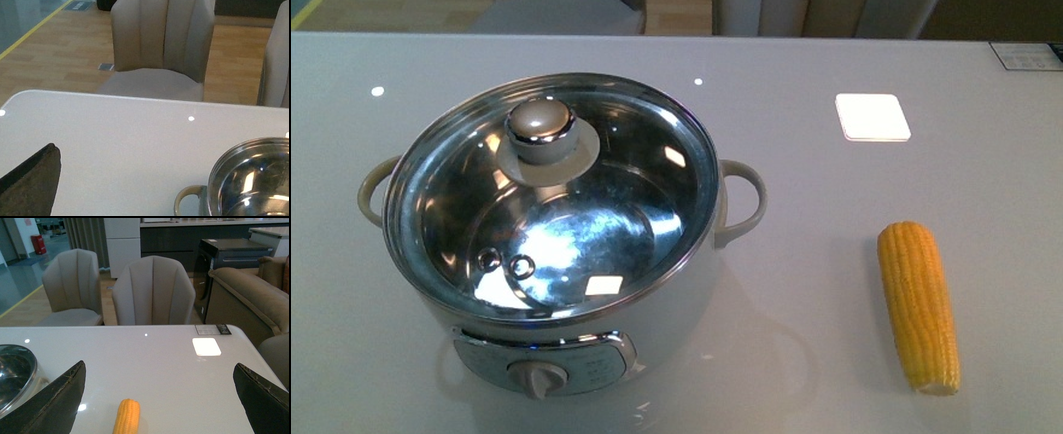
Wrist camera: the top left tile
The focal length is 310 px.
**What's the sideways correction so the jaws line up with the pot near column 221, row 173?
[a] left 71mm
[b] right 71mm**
[b] right 71mm

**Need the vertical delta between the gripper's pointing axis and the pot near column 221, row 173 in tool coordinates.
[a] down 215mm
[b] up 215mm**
[a] down 215mm

